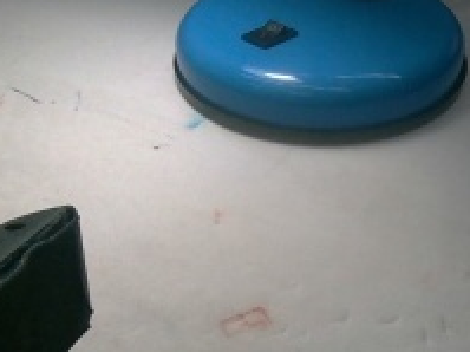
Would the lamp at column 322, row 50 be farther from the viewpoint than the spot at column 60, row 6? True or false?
False
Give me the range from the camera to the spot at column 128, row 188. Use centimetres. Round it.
20
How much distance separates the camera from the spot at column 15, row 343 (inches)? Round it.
3
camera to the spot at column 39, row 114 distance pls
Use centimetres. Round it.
24
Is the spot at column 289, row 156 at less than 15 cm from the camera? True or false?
False
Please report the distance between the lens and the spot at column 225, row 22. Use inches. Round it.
10
